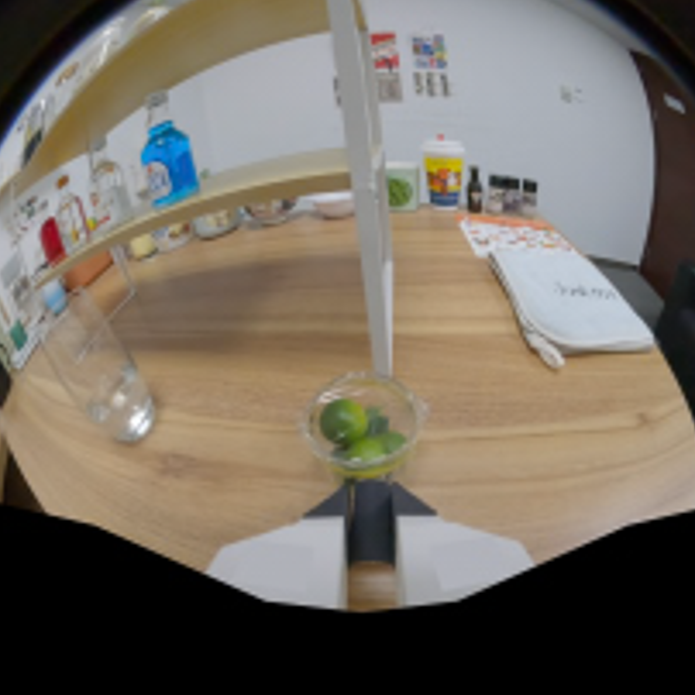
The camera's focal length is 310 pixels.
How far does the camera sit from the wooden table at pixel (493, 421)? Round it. 0.19 m
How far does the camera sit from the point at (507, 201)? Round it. 0.49 m
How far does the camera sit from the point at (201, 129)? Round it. 1.44 m
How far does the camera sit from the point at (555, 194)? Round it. 1.51 m
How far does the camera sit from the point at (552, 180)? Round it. 1.45 m
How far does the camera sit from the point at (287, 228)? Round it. 0.55 m
